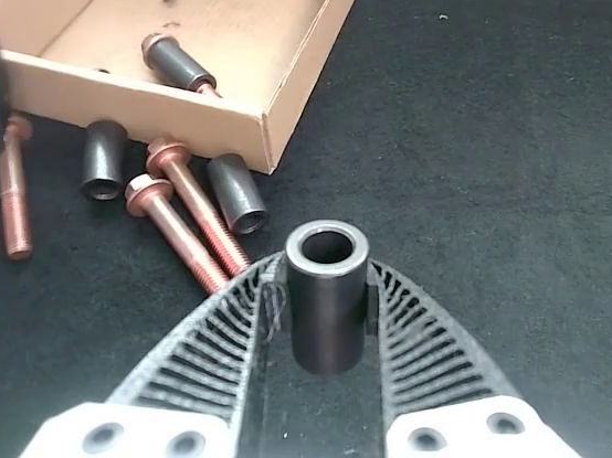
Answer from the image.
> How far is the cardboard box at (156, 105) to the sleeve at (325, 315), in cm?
14.4 centimetres
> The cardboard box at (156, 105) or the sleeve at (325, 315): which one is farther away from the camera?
the cardboard box
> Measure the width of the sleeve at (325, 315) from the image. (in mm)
19 millimetres
